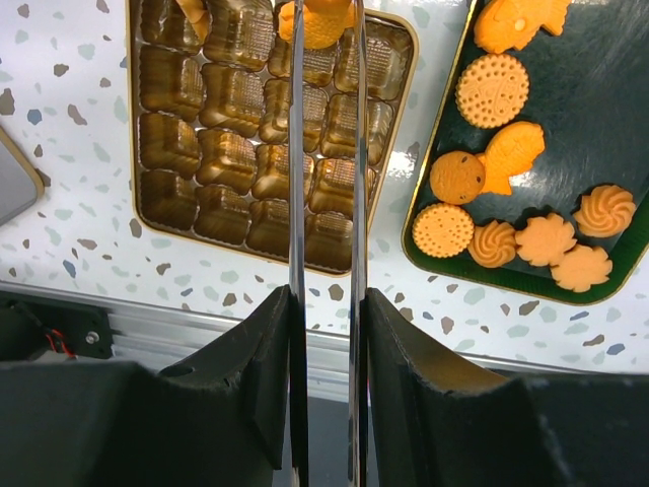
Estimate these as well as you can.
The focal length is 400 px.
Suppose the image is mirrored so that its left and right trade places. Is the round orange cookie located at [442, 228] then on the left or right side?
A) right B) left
B
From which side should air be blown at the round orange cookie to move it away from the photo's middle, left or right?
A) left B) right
A
